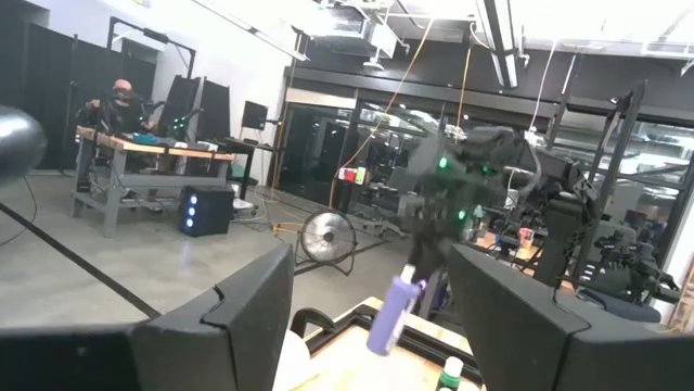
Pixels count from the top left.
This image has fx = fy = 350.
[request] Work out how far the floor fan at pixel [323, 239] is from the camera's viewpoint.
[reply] Roughly 355 centimeters.
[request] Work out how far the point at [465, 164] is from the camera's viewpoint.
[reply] Roughly 53 centimeters.
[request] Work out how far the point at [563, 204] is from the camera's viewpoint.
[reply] Roughly 65 centimeters.
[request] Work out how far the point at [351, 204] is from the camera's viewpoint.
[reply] Roughly 519 centimeters.
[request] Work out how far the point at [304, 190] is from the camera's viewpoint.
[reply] Roughly 559 centimeters.
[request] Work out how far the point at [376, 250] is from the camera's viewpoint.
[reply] Roughly 468 centimeters.
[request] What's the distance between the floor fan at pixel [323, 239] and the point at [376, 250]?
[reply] Roughly 132 centimeters.
